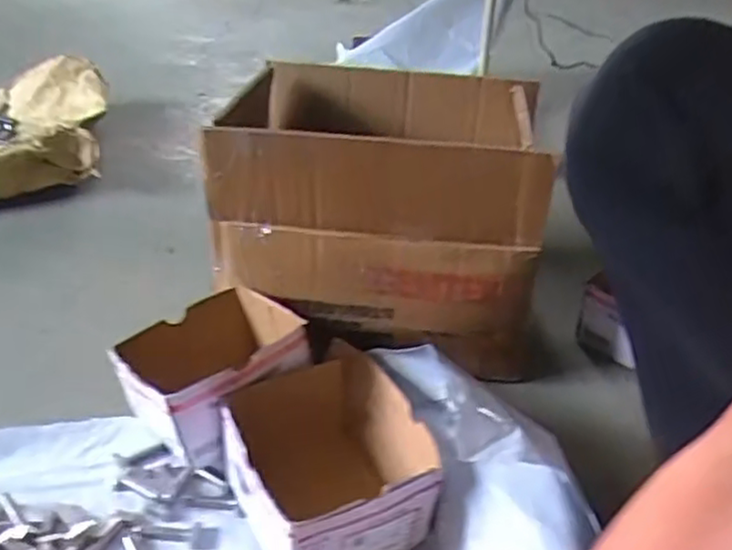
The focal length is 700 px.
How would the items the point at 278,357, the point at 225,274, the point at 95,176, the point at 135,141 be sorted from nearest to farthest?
the point at 278,357 < the point at 225,274 < the point at 95,176 < the point at 135,141

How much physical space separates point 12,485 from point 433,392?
390 mm

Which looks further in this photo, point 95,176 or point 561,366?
point 95,176

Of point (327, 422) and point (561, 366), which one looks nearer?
point (327, 422)

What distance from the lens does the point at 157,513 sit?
593 mm

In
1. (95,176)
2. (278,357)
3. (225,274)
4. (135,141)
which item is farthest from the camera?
(135,141)

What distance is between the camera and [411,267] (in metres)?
0.700

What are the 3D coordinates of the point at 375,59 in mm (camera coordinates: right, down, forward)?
(21, -470, 1517)

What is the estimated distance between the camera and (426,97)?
79.8 centimetres

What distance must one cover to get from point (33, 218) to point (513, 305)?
2.193 feet

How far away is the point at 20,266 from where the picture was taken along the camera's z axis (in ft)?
2.802

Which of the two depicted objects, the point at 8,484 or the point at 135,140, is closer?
the point at 8,484

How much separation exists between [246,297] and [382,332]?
0.148 m

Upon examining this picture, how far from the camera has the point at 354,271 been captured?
2.301 ft

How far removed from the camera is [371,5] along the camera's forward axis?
2.332 meters

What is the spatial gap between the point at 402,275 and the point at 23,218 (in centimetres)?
58.2

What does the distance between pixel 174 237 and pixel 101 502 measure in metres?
0.460

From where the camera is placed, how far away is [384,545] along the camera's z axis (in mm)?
537

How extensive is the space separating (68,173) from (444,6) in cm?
84.8

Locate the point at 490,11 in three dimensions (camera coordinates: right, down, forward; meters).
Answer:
(0.248, -0.526, 1.386)

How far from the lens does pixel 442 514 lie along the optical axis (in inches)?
22.54

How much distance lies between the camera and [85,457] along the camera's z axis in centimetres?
65.0

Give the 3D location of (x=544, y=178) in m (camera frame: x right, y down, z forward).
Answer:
(0.161, -0.086, 0.625)
